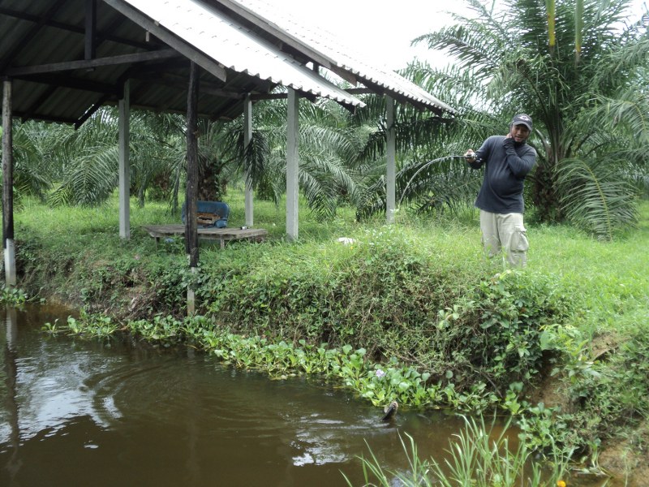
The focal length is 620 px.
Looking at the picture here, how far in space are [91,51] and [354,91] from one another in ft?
13.3

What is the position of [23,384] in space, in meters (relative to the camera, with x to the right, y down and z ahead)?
(-2.80, 1.31, 5.74)

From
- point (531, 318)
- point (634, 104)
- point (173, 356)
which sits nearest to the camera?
point (531, 318)

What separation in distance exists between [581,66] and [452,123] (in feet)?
8.27

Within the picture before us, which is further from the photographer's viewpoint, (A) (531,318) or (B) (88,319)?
(B) (88,319)

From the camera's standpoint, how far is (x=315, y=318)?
21.0ft

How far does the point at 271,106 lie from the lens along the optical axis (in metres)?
13.8

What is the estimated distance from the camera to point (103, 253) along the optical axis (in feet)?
28.5

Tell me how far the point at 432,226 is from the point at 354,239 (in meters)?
1.71

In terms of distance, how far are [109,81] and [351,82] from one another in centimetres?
420

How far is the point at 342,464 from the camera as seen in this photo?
4281 millimetres

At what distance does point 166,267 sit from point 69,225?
224 inches

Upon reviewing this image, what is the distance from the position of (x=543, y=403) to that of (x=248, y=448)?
2336 millimetres

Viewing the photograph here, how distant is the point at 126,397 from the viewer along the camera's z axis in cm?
547

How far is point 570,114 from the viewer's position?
1071 centimetres

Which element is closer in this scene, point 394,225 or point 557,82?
point 394,225

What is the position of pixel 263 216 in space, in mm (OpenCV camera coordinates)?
(-1462, -649, 14766)

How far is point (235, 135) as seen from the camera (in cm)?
1133

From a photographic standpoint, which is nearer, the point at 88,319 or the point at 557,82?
the point at 88,319

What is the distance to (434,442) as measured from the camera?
184 inches

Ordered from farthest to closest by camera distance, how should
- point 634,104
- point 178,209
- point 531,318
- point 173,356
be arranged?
point 178,209 > point 634,104 > point 173,356 > point 531,318

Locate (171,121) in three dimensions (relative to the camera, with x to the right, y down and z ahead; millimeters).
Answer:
(-3216, -2567, 13008)

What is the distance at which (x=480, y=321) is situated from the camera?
547cm
